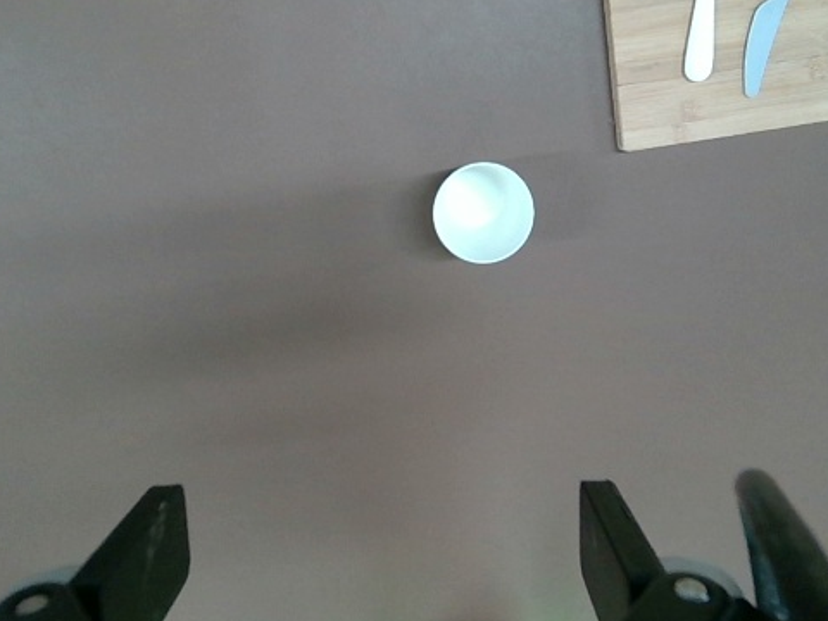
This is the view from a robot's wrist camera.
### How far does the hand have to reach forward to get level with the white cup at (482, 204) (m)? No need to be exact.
0.40 m.

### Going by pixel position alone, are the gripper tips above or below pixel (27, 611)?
Above.

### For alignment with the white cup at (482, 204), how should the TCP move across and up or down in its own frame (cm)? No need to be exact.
6 cm to the right, then 5 cm up.

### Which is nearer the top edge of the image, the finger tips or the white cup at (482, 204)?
The white cup at (482, 204).

